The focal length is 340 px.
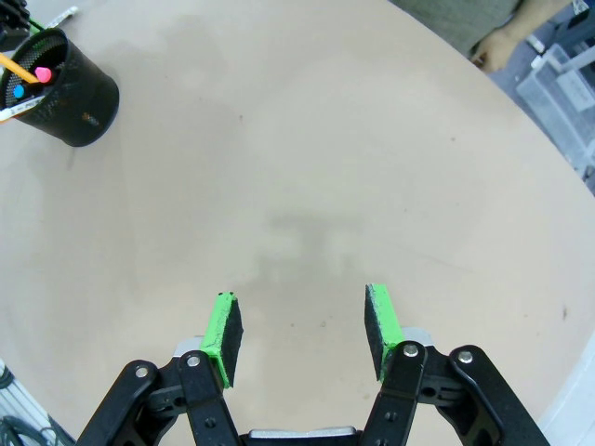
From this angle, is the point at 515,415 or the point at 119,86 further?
the point at 119,86

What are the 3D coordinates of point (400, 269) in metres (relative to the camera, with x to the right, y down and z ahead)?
(0.089, 0.035, 0.283)

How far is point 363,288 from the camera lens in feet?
0.925

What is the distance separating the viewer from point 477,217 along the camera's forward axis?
11.29 inches

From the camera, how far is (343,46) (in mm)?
289

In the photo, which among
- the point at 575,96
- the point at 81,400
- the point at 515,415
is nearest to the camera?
the point at 515,415

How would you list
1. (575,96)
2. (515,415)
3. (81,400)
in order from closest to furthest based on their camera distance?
(515,415)
(81,400)
(575,96)

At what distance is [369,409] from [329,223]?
17.7 cm

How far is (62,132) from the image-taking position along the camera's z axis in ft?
0.779

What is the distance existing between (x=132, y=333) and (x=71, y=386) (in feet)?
0.364

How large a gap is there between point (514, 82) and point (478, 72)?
4.404 ft

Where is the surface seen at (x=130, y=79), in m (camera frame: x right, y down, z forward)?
(-0.166, -0.149, 0.283)

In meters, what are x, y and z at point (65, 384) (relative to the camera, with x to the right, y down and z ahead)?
(-0.246, 0.164, 0.270)

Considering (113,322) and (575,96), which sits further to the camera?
(575,96)

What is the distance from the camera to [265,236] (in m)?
0.281

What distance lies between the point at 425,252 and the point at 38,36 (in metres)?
0.388

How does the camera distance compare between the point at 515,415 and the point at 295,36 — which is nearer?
the point at 515,415

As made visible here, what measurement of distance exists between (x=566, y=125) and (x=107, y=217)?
183.1 centimetres

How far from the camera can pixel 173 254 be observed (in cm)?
27.8

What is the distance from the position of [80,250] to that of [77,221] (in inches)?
1.10

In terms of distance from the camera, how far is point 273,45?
28.7cm

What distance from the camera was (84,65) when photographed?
0.211 metres

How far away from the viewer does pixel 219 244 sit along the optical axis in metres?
0.280
